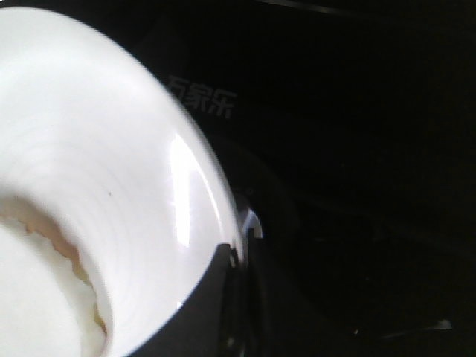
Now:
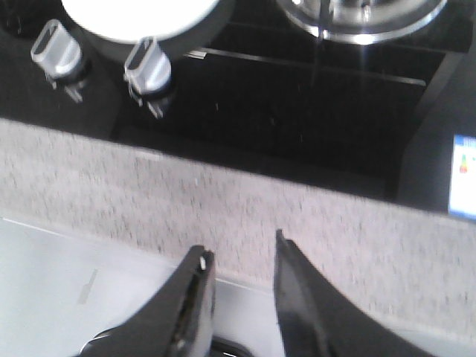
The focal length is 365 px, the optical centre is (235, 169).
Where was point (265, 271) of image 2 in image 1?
out of view
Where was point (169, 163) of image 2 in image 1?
out of view
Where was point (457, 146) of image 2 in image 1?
out of view
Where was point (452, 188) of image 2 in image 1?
out of view
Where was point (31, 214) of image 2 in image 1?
out of view
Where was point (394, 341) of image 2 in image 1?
on the gripper
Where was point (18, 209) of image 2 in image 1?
out of view
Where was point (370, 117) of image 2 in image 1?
out of view
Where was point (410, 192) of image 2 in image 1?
out of view
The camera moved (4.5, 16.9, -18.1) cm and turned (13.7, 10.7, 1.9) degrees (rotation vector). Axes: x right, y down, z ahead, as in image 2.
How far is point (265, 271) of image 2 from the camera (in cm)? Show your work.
Same point in image 1: out of view, so can't triangulate
Depth by eye ≈ 28.1 cm
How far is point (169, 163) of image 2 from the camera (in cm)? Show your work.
Same point in image 1: out of view, so can't triangulate
Depth by eye ≈ 32.6 cm
